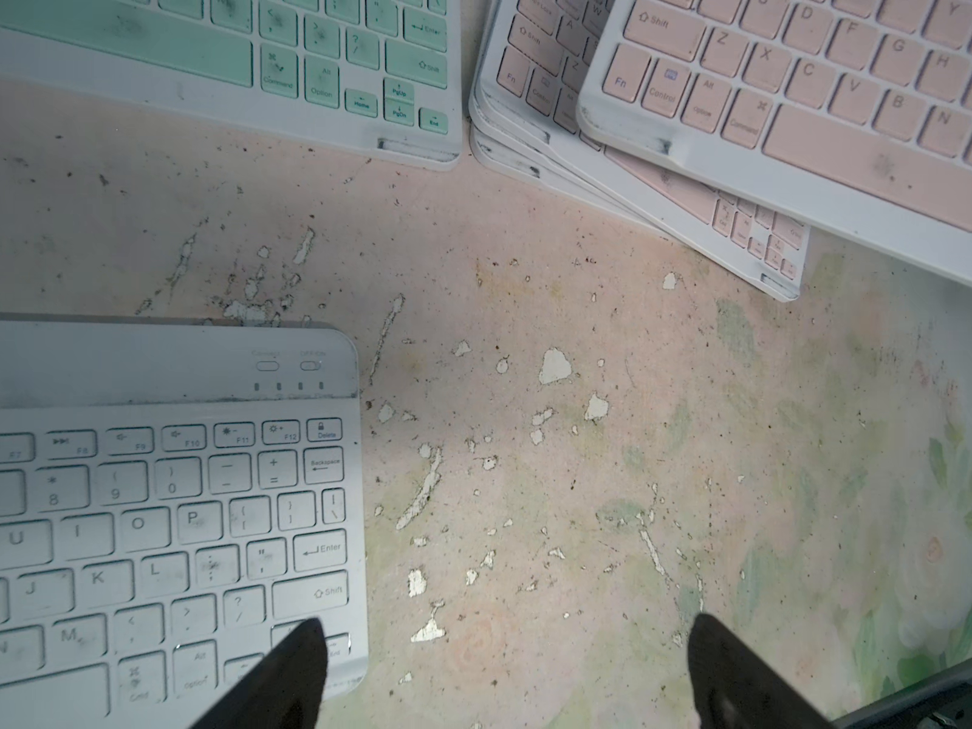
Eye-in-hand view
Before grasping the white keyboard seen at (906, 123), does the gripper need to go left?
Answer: no
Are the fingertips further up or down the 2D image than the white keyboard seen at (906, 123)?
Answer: down
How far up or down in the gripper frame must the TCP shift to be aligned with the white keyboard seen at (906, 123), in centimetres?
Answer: 10.0 up
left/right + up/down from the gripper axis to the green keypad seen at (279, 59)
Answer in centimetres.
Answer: 9.8 left; 12.3 up
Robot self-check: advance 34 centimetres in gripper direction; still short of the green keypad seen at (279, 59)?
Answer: no
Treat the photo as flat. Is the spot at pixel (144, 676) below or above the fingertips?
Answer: below
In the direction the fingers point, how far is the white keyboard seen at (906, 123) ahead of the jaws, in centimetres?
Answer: 12.6
